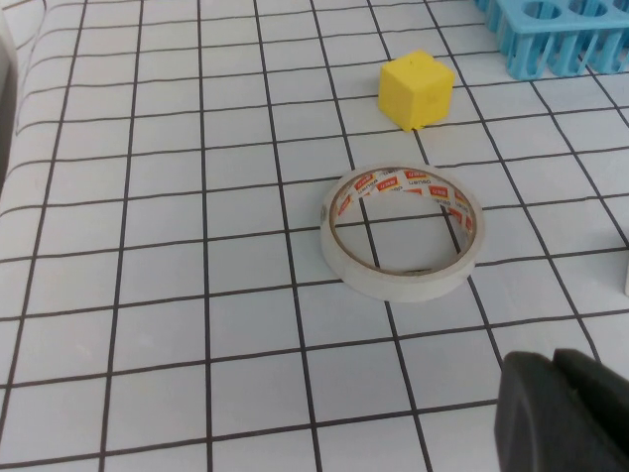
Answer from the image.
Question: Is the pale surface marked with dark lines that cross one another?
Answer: Yes, dark lines cross one another on the pale surface.

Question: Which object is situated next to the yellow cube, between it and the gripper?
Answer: A roll of tape is next to the yellow cube.

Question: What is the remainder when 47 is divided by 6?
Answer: 5

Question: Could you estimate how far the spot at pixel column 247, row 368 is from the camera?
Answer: 31.4 centimetres

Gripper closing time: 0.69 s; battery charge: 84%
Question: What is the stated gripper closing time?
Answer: 0.69 s

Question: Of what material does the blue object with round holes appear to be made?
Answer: Plastic

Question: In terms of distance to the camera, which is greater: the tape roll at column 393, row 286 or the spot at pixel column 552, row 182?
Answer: the spot at pixel column 552, row 182

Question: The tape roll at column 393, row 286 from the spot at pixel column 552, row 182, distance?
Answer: 14.6 centimetres

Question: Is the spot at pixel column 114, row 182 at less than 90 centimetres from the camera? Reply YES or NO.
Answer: YES

